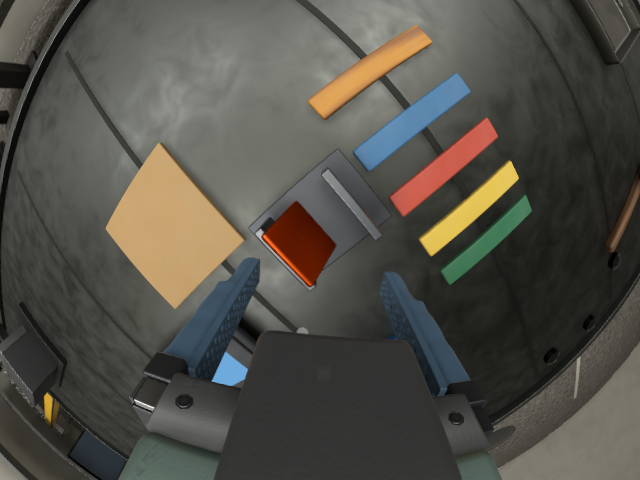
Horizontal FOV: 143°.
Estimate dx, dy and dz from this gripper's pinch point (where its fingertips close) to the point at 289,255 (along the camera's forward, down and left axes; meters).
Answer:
(0.080, -0.009, 0.030)

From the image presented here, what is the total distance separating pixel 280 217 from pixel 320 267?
2.62 inches

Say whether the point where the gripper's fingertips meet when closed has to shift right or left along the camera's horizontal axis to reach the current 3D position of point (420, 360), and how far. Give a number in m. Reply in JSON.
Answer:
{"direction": "right", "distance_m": 0.040}

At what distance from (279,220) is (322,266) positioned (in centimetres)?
6.6

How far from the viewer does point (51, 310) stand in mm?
400

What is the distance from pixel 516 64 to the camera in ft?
0.766

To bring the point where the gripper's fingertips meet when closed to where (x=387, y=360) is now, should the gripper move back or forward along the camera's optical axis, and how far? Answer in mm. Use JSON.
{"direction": "back", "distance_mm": 125}

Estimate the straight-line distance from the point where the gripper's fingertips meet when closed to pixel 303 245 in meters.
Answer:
0.101

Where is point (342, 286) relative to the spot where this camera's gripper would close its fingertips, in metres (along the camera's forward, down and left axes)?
(0.178, 0.039, -0.030)

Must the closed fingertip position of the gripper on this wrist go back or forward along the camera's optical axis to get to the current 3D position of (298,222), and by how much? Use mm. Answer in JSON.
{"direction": "forward", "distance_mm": 106}

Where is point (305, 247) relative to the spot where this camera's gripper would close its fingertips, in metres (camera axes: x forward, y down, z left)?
(0.098, -0.016, 0.016)

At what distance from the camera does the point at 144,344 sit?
15.74 inches

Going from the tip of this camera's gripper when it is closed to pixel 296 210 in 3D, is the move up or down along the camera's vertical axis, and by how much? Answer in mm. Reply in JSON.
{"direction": "up", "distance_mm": 56}

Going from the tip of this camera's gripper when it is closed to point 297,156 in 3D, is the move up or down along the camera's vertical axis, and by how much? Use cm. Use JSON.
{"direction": "up", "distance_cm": 12.3}

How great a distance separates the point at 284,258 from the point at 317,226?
0.065 metres

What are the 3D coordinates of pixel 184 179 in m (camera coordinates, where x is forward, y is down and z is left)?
(0.291, -0.077, 0.173)

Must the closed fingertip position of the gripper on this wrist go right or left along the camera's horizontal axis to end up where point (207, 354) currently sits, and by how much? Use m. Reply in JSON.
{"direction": "left", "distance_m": 0.041}

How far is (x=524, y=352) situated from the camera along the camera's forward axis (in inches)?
15.75

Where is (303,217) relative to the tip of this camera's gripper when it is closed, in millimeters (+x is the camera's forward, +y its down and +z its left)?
(114, -49, 19)

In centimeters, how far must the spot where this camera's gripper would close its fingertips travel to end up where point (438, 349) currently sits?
9.3
